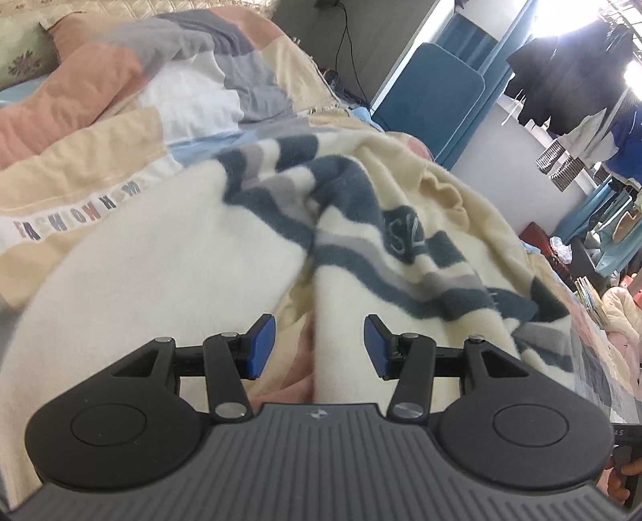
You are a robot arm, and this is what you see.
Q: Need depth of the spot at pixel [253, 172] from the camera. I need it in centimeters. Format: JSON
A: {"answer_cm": 27.8}
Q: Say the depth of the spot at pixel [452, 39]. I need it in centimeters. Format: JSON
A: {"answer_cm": 147.2}
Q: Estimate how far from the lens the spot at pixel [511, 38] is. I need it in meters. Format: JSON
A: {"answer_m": 1.272}
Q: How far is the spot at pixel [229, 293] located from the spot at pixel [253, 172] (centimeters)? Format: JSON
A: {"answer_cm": 12.7}
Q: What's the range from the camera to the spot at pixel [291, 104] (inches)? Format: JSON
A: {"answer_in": 20.9}
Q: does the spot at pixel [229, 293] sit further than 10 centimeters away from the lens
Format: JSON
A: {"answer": true}
